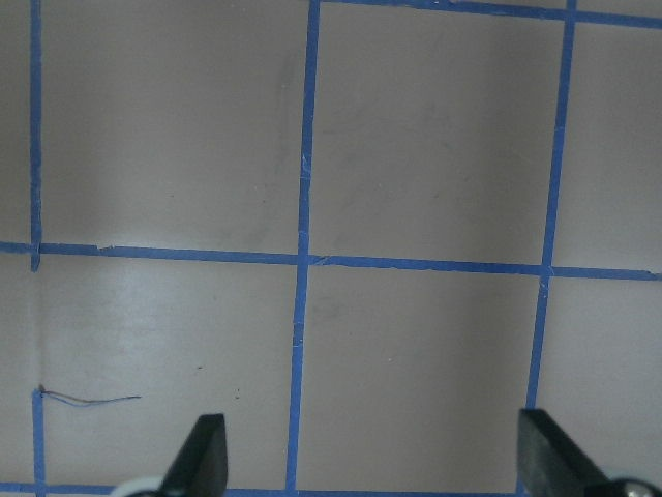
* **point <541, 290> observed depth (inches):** 18.8
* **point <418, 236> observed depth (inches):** 18.2
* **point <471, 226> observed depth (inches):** 18.3
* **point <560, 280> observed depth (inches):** 18.8
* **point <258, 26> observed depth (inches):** 17.0
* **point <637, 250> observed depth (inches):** 18.8
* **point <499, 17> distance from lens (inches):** 17.4
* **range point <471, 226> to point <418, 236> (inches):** 2.1
